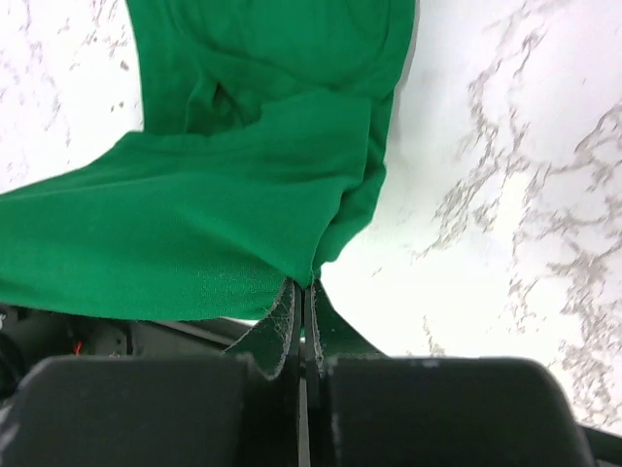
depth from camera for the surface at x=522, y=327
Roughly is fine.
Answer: Roughly 272 mm.
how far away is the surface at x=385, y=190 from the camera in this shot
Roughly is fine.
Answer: Roughly 283 mm.
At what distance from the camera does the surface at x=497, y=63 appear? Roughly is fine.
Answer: Roughly 241 mm.
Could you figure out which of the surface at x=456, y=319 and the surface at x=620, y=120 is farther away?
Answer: The surface at x=456, y=319.
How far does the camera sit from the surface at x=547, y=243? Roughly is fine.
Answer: Roughly 254 mm.
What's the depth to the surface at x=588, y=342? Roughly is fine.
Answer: Roughly 259 mm.
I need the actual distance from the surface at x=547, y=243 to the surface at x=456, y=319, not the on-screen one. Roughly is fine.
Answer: Roughly 83 mm.
